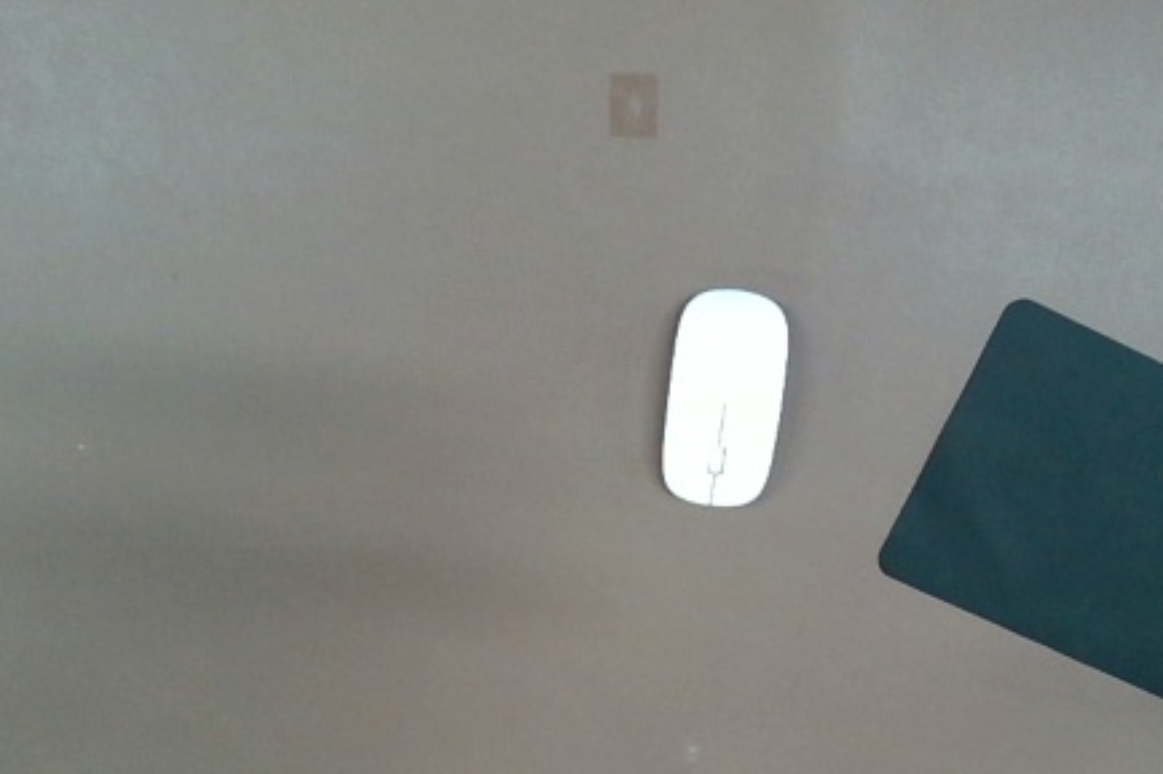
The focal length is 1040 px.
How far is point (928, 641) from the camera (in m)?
0.582
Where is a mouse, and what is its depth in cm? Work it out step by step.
Location: (730, 344)
Edges: (714, 503), (737, 290)
Size in pixels = √((737 - 714)² + (503 - 290)²) = 214 px
Real size ≈ 11.1 cm
Distance = focal length × real size / size in pixels = 1040 × 11.1 / 214 = 53.9 cm
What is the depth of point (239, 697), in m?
0.596
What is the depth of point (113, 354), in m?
0.548
